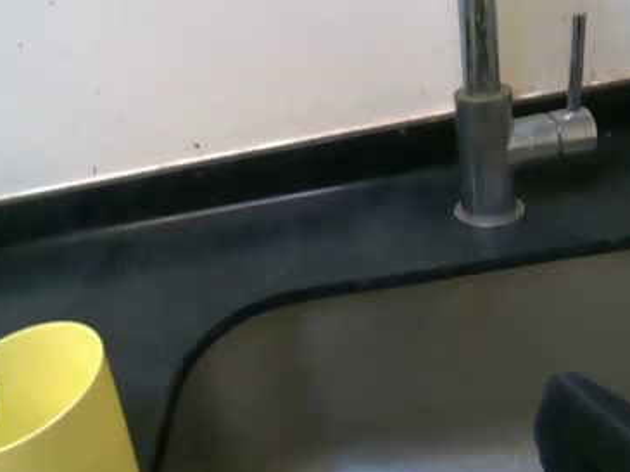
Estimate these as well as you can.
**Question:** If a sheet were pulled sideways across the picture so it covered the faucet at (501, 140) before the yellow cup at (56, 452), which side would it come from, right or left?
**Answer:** right

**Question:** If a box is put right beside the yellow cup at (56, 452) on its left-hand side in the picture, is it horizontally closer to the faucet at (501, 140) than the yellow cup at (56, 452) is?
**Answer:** no

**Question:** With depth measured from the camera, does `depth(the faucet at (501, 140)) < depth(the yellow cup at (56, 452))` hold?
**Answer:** no

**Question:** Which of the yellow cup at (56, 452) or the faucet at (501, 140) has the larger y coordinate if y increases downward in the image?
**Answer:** the yellow cup

